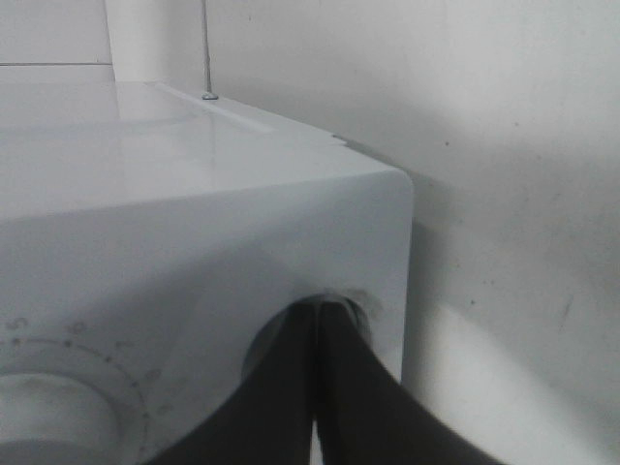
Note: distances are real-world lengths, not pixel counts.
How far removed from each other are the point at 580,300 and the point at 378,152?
0.08m

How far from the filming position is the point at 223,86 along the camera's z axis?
0.33 meters

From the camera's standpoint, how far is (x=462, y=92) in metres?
0.12

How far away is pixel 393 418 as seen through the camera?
7.1 centimetres

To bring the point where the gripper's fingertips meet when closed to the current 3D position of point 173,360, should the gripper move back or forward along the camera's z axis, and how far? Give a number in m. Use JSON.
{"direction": "back", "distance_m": 0.019}

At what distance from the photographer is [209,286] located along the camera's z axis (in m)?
0.10

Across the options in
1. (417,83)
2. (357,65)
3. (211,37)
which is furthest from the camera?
(211,37)

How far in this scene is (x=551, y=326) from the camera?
109 mm

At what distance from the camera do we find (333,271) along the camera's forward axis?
0.11 metres

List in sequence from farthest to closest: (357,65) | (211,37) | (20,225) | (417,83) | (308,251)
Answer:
(211,37), (357,65), (417,83), (308,251), (20,225)

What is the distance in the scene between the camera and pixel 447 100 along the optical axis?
0.429ft

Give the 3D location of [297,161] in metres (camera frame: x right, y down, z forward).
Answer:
(-0.003, -0.014, 0.124)

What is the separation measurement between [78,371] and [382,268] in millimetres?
70

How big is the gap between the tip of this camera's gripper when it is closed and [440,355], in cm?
4.8

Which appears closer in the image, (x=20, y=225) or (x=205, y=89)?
(x=20, y=225)

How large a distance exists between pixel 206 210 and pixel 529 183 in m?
0.07

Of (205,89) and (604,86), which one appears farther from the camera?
(205,89)

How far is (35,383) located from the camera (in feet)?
0.28

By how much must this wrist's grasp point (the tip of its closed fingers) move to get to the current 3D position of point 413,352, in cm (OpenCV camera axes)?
(3.4, 1.4, 4.0)

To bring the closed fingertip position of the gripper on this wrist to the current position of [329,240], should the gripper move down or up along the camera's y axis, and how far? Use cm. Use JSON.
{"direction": "up", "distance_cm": 2.5}

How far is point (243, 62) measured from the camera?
0.930ft

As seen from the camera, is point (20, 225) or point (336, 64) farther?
point (336, 64)

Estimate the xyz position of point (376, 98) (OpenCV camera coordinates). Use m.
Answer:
(0.022, -0.039, 0.162)

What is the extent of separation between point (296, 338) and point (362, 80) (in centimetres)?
10.3

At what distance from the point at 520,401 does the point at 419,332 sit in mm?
39

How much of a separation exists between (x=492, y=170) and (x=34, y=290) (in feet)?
0.33

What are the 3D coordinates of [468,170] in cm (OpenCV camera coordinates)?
(4.1, -1.1, 12.6)
